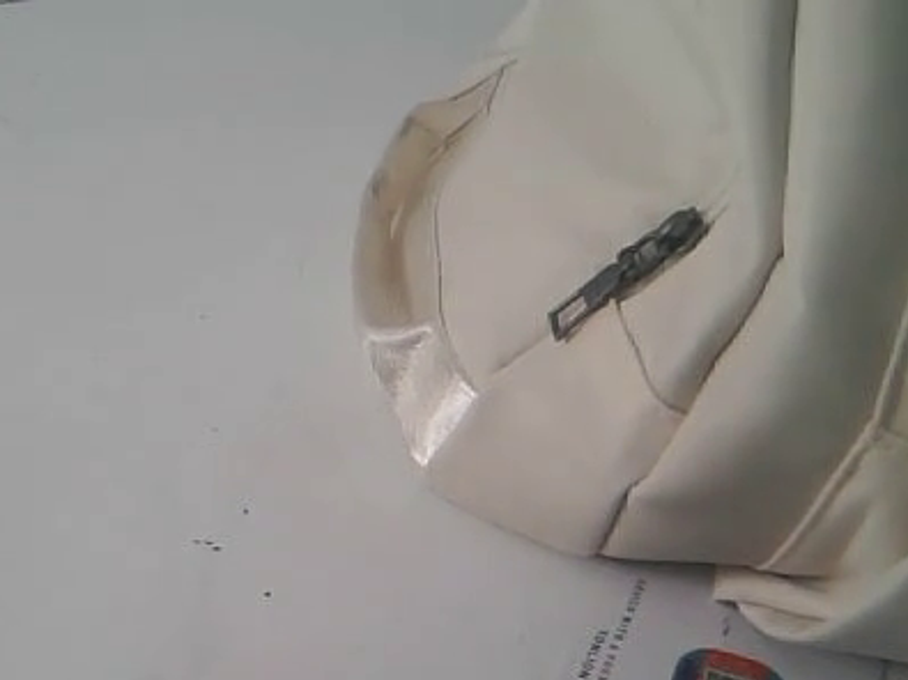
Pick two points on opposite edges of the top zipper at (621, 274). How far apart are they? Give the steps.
Physical size ~ 4.1 cm
Edges: (553, 324), (701, 216)
Size in pixels = sqrt((701 - 553)**2 + (324 - 216)**2) = 183 px
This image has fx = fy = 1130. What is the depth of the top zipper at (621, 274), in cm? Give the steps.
Distance = focal length * physical size / size in pixels = 1130 * 4.1 / 183 = 25.3 cm
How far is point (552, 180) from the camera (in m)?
0.299
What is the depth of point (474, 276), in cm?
30.9
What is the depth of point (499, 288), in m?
0.300
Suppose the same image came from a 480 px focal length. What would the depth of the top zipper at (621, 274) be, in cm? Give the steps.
Distance = focal length * physical size / size in pixels = 480 * 4.1 / 183 = 10.8 cm
